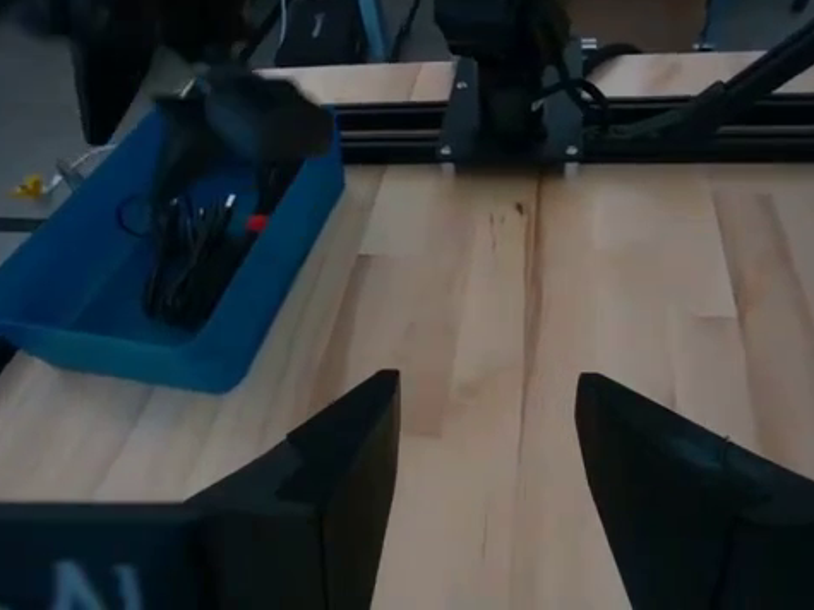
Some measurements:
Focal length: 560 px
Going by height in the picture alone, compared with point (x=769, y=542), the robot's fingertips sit higher.
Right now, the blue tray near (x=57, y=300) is 45 cm from the gripper tips.
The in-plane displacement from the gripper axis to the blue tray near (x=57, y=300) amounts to 32 cm left and 9 cm down.
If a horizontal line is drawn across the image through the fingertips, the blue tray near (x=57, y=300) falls above it.
